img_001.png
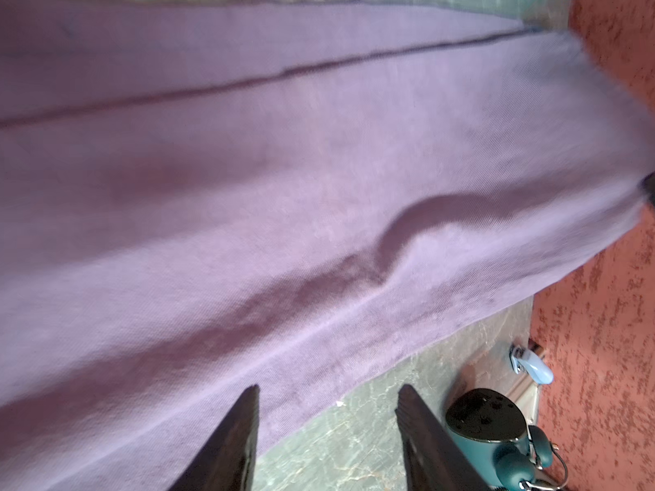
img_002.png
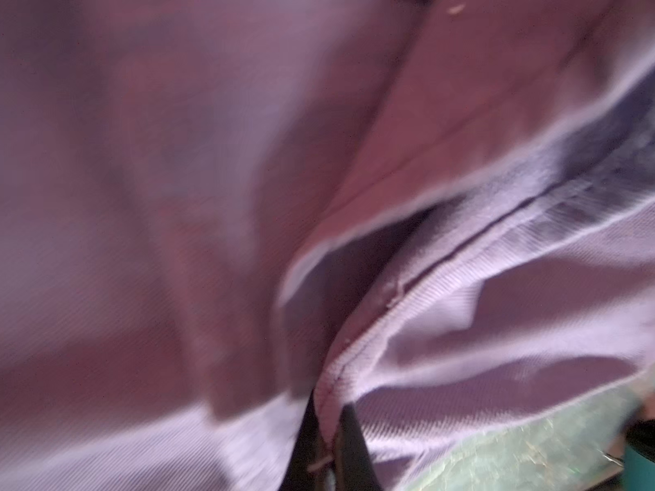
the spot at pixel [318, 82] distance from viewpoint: 7.5 cm
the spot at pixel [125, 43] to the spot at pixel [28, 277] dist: 6.1 cm
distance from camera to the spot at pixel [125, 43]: 6.5 cm
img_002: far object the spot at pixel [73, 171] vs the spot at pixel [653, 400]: the spot at pixel [653, 400]
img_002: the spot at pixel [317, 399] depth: 8.5 cm
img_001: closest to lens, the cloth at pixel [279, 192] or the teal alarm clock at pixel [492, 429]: the cloth
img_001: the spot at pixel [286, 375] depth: 19.2 cm
